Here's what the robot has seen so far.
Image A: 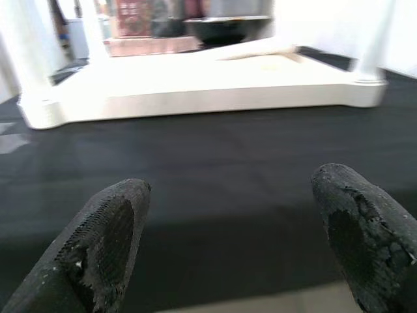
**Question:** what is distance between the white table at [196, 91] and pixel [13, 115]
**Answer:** 27.5 centimeters

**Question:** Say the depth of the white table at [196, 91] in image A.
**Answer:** 38.3 centimeters

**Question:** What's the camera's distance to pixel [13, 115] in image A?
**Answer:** 39.2 centimeters

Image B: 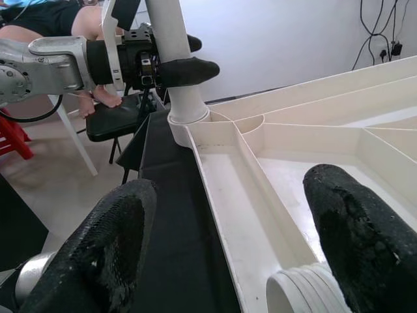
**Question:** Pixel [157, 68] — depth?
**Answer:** 30.3 centimeters

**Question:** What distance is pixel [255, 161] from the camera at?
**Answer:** 27.1 centimeters

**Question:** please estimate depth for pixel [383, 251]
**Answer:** 6.0 centimeters

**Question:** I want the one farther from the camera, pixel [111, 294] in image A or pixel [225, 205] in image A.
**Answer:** pixel [225, 205] in image A

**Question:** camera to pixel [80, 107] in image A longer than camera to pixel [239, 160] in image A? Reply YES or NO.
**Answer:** YES

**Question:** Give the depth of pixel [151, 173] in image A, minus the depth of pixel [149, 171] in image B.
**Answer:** -5.9 centimeters

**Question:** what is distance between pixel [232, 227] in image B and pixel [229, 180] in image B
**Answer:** 6.2 centimeters

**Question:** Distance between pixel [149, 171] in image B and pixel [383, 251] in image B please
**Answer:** 28.4 centimeters

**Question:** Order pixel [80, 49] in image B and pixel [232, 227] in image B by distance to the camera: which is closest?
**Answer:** pixel [232, 227] in image B

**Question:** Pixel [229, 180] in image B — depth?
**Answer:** 28.4 centimeters

